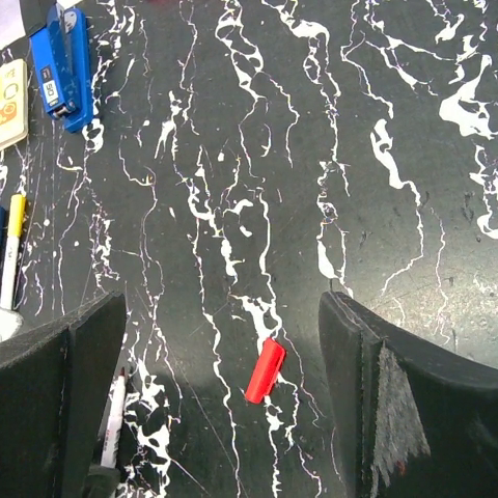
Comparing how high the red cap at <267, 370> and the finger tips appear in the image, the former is lower.
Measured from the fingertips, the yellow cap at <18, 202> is 336 millimetres away.
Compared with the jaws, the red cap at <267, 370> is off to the right.
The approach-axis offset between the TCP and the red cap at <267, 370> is 26 millimetres.
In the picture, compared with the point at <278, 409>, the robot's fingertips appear higher.
